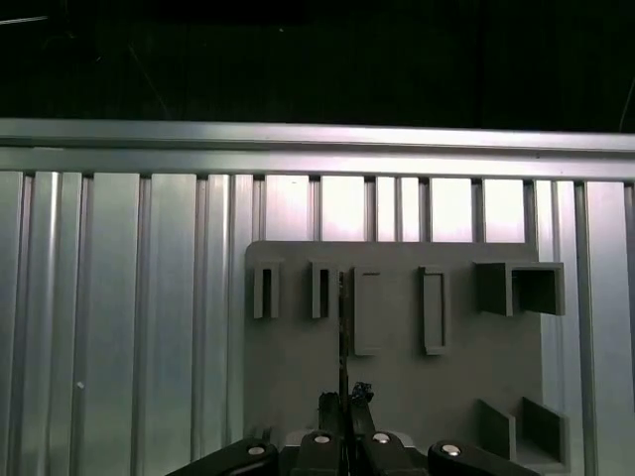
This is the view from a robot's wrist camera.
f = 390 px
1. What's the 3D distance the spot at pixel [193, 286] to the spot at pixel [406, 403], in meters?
0.167
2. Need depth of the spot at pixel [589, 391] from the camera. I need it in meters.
0.281
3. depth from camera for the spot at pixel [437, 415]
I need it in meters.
0.269
